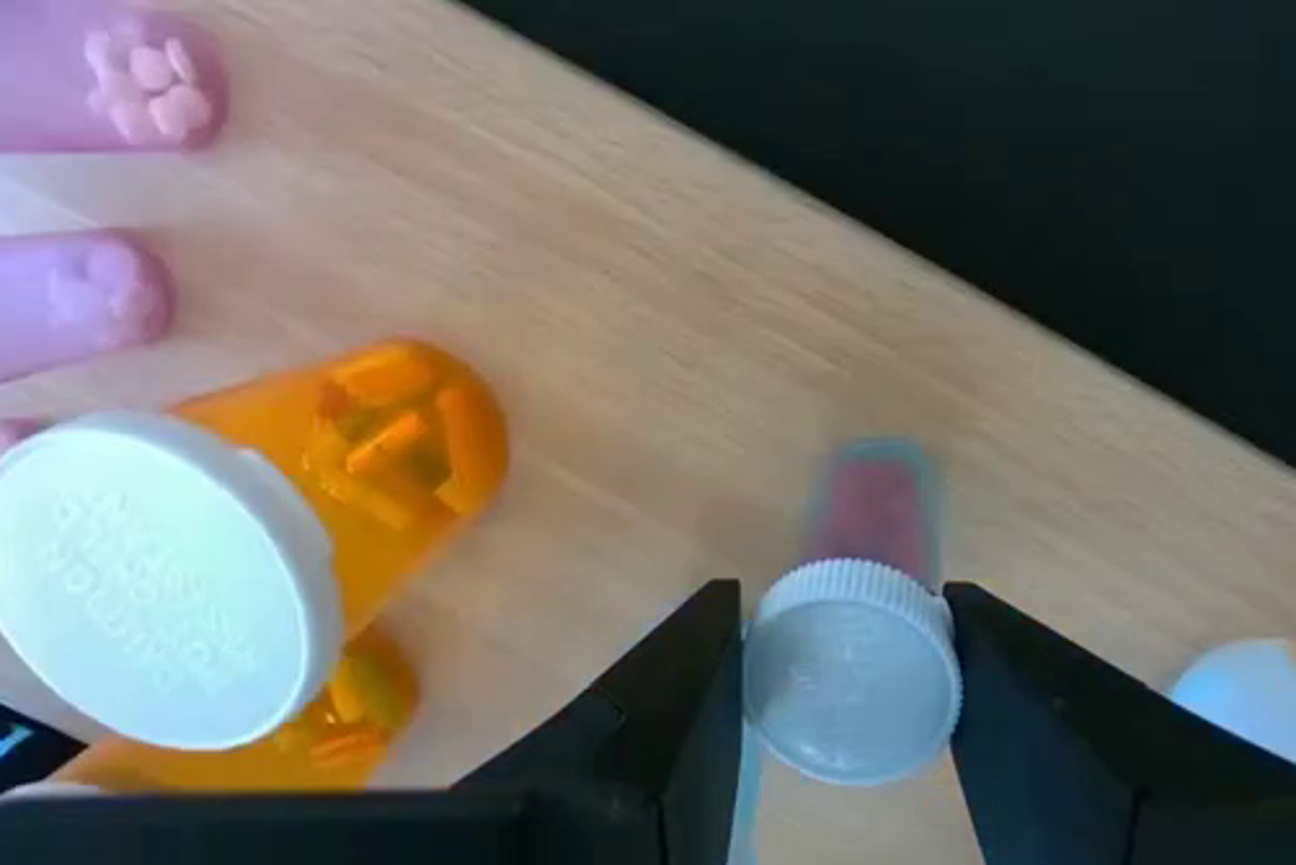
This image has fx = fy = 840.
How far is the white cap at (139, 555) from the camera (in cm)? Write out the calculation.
Real size ~ 4.5 cm
Opposite edges: (27, 443), (295, 711)
Size in pixels = sqrt((295 - 27)**2 + (711 - 443)**2) = 379 px
Depth = focal length * real size / size in pixels = 840 * 4.5 / 379 = 10.0 cm
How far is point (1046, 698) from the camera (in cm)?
7.4
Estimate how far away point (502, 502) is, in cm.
16.6
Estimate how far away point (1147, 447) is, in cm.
14.5
